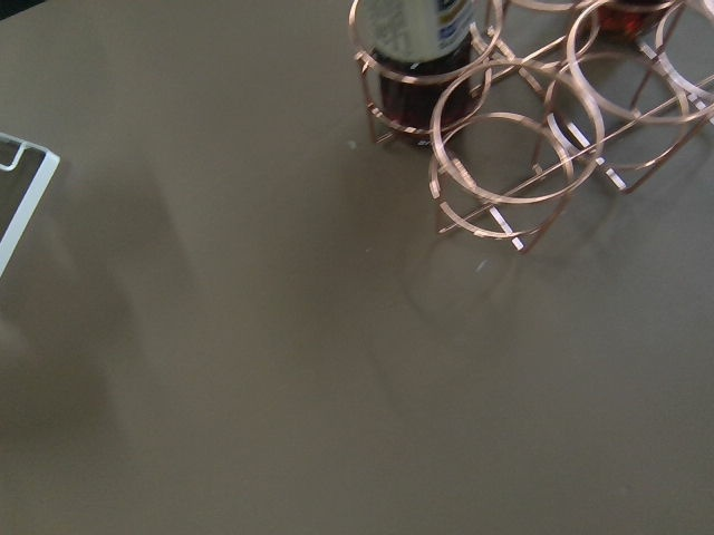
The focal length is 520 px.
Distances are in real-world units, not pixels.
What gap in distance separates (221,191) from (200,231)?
39 millimetres

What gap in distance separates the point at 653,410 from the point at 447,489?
158mm

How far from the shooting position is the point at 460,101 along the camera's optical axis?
40.1cm

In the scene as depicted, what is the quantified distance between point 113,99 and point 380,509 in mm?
408

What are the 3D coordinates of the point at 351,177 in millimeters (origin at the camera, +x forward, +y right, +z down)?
(432, -5, -77)

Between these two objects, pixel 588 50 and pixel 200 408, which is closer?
pixel 200 408

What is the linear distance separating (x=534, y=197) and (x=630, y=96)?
13.6 cm

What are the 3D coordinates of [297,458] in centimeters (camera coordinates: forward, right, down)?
(36.7, -4.3, 13.3)

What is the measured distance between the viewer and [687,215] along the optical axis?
41.6cm

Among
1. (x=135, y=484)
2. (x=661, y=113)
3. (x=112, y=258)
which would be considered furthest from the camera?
(x=661, y=113)

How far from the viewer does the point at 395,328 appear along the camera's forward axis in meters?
0.393

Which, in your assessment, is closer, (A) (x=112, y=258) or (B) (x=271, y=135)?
(A) (x=112, y=258)

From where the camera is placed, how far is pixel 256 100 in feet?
1.504

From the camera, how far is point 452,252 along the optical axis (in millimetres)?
411

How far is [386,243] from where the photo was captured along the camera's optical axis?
41.4cm

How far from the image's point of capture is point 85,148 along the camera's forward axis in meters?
0.448

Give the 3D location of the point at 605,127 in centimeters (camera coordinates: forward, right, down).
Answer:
(44.2, 21.1, -12.2)

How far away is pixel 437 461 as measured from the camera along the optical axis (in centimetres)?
36.4

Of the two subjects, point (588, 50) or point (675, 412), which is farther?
point (588, 50)

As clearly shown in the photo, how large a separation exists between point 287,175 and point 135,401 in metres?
0.212

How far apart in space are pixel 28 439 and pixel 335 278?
0.830ft

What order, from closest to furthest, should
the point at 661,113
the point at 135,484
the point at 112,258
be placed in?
1. the point at 135,484
2. the point at 112,258
3. the point at 661,113

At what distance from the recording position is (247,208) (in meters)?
0.427
